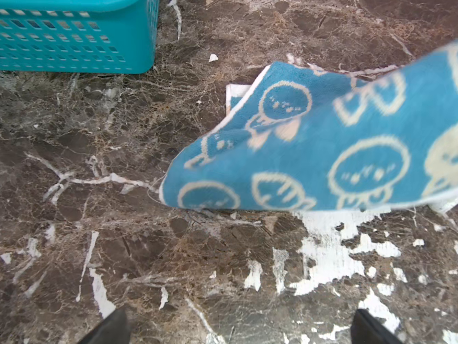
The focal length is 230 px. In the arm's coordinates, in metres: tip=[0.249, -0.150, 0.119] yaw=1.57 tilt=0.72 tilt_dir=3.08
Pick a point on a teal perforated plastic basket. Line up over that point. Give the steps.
Teal perforated plastic basket: pixel (68, 28)
Spot straight below the gripper: (228, 286)
Gap right in the picture ≈ -0.117 m
Gap up in the picture ≈ 0.173 m
Picture right, in the arm's axes = (cos(yaw), sin(yaw)) = (cos(1.57), sin(1.57)) = (0.001, 1.000)
Picture up, in the arm's axes = (-sin(yaw), cos(yaw)) = (-1.000, 0.001)
Move = gap right × picture right + gap up × picture up = -0.117 × (0.001, 1.000) + 0.173 × (-1.000, 0.001) = (-0.173, -0.117) m
Target = tip + move = (0.249, -0.150) + (-0.173, -0.117) = (0.076, -0.267) m
Length of the move = √((-0.173)² + (-0.117)²) = 0.209 m
Lined up to begin with (within 0.02 m)? 0.209 ≥ 0.02, so no
